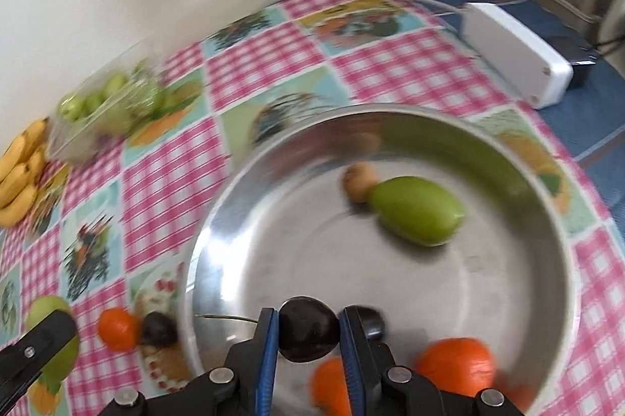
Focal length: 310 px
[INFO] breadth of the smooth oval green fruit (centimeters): 3.7
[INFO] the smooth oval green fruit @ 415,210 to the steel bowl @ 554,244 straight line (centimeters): 8.7
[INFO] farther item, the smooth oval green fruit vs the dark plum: smooth oval green fruit
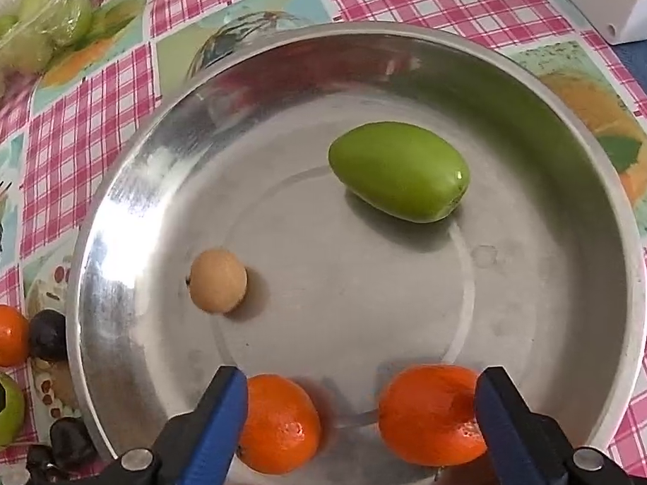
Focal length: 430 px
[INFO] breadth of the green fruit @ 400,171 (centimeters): 3.6
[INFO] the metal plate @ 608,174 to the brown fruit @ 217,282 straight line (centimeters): 15.6
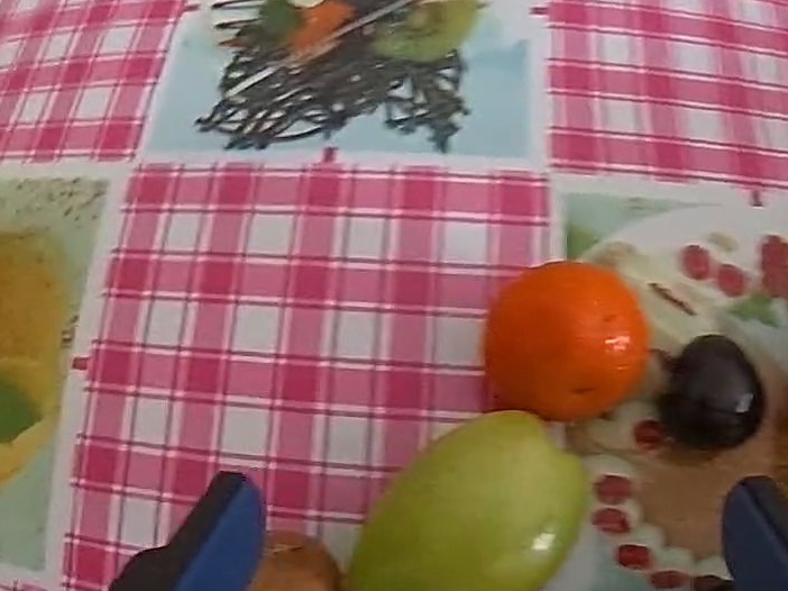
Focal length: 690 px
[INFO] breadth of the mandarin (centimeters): 3.7
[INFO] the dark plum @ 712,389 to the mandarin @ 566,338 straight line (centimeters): 3.9
